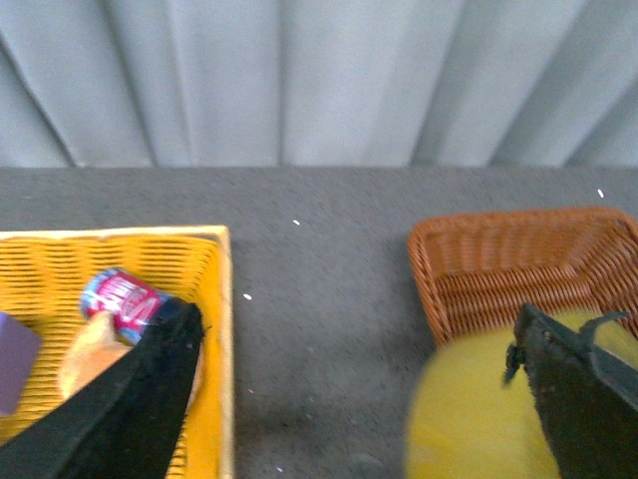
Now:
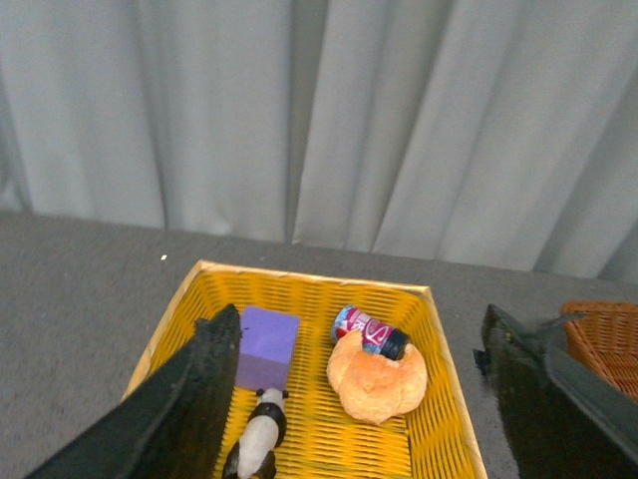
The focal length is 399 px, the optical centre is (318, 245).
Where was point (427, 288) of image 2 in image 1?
[225, 228]
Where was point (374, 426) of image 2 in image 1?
hidden
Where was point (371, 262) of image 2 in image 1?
[190, 182]
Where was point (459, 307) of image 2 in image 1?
[299, 233]
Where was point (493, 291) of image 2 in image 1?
[350, 203]
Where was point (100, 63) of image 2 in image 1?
out of view
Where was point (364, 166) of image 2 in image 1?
[126, 45]
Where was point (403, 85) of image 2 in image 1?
out of view
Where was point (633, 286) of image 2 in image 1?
[527, 171]
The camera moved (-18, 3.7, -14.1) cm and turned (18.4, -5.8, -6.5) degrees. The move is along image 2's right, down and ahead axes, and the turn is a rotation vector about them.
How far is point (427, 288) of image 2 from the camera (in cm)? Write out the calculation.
In image 1: (225, 228)
Lens distortion: small
Without the rotation = (225, 228) rotated by (-18.4, 5.8, 6.5) degrees = (260, 349)
Disparity in x = 260 - 427 = -167 px
Pixels from centre = 260 - 318 = -58 px
Depth = (focal length * move right - pixels from centre * move ahead) / disparity = (399 * (-18) - (-58) * (-14.1)) / (-167) = (-7182 - 817.8) / (-167) = -7999.8 / (-167) = 47.9 cm
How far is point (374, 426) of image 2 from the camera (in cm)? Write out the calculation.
In image 1: hidden, so can't triangulate
Estimated depth ~ 39.2 cm
